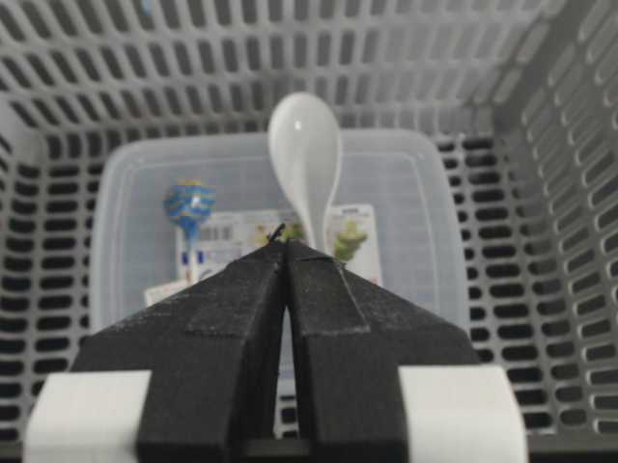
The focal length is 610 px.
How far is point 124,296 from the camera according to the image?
0.337 meters

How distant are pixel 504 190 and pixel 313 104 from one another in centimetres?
17.7

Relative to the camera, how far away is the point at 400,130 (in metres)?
0.382

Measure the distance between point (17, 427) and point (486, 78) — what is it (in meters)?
0.394

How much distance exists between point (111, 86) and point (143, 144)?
0.075m

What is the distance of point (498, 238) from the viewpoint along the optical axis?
1.449 ft

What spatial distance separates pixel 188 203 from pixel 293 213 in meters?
0.062

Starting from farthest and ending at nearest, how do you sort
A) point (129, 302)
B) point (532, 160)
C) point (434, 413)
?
point (532, 160), point (129, 302), point (434, 413)

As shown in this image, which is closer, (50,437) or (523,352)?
(50,437)

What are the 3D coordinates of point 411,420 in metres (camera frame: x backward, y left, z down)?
(-0.068, -0.013, 0.021)

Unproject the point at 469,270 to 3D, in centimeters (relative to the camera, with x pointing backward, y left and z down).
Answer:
(-43.3, -12.1, 3.1)

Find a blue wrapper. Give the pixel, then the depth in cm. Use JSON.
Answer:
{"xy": [188, 205], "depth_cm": 33.3}

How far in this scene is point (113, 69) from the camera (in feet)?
1.356

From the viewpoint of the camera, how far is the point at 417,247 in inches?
13.88

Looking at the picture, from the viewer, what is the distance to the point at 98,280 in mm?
336

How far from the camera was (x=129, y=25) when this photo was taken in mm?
378

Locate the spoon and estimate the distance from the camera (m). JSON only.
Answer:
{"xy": [304, 145], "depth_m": 0.357}

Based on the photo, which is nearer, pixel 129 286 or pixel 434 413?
pixel 434 413

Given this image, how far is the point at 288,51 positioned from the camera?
1.347ft
